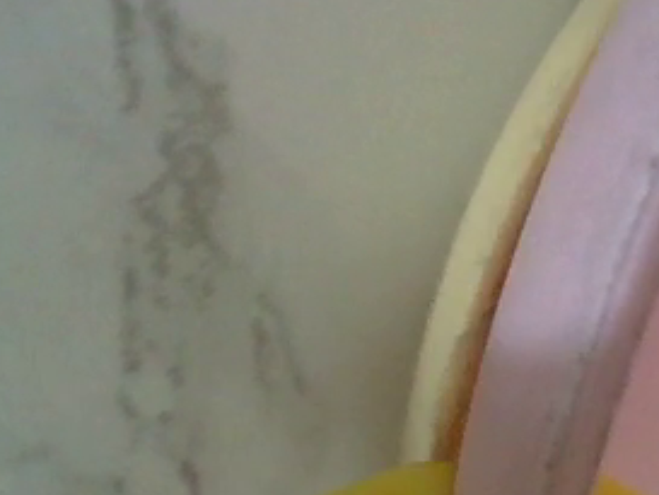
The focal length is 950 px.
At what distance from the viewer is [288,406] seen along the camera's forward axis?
0.118 meters

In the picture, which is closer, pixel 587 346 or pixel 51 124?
pixel 587 346

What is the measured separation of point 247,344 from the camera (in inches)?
4.47

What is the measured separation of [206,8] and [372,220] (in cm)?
3.2

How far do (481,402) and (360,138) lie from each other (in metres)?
0.051

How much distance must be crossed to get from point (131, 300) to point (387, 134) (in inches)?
1.36

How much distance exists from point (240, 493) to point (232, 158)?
42 millimetres

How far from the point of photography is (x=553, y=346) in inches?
2.37

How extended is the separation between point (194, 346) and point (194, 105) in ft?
0.090

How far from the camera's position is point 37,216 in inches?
3.92

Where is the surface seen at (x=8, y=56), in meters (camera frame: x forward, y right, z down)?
(0.094, -0.030, -0.018)

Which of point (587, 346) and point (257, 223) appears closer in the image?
point (587, 346)

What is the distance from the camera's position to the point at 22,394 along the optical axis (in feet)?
0.342

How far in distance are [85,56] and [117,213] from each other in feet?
0.054

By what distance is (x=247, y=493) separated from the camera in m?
0.119

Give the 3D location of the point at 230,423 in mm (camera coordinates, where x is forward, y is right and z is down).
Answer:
(115, -11, 21)

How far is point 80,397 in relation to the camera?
0.351ft

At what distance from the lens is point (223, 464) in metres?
0.117

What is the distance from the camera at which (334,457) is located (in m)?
0.123

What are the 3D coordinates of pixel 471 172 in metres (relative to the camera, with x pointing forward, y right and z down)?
(0.119, 0.018, -0.010)
